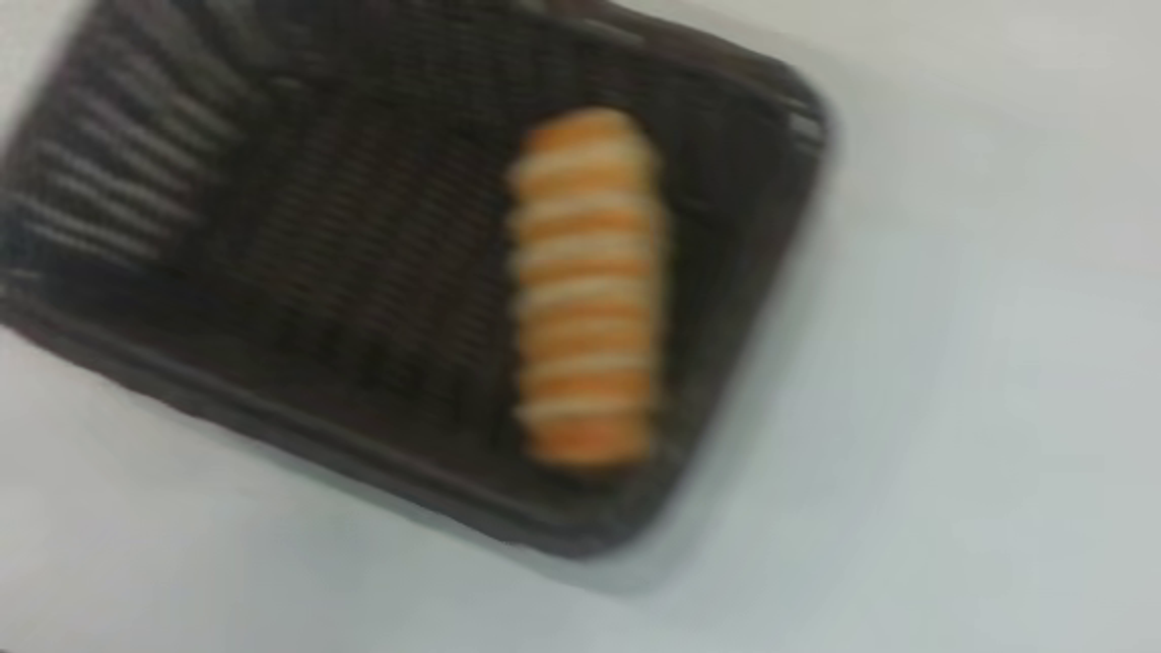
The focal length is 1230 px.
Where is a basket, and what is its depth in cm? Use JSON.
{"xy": [254, 201], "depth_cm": 56.3}
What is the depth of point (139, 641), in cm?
53.5
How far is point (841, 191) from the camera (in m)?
0.543
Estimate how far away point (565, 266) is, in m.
0.486
